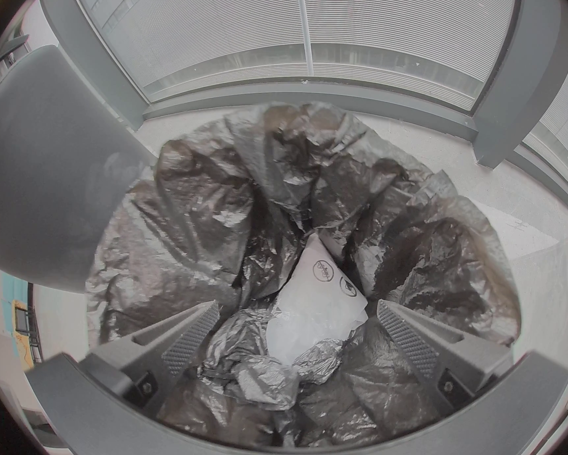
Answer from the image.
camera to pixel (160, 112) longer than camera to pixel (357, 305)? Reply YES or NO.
YES
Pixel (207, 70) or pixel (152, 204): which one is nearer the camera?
pixel (152, 204)
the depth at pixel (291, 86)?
394 millimetres
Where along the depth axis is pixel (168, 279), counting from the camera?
91 millimetres
